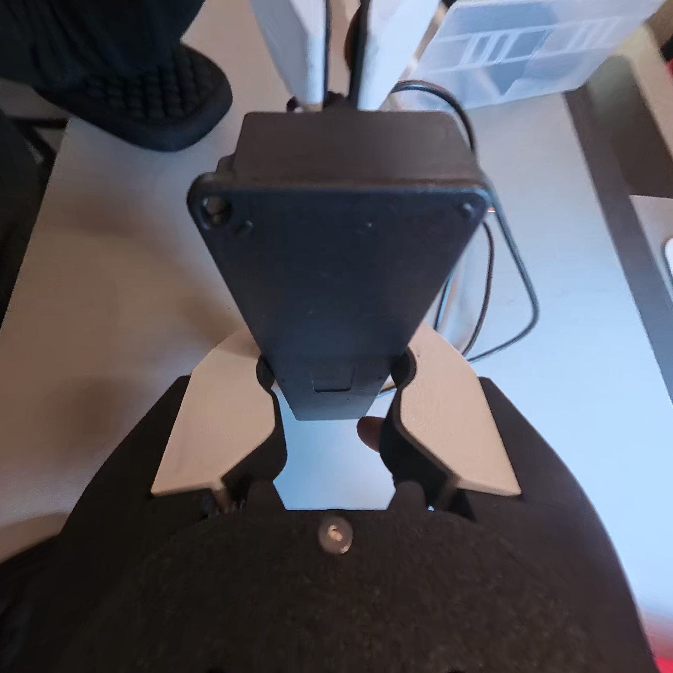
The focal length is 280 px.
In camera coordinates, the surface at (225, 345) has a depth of 105 mm.
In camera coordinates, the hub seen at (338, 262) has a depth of 56 mm.
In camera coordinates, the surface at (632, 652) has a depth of 41 mm.
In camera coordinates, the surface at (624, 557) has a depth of 217 mm.
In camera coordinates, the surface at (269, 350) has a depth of 90 mm.
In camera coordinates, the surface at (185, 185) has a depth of 263 mm.
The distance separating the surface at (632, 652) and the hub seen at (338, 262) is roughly 75 mm.
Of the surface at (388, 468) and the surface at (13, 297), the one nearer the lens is the surface at (388, 468).
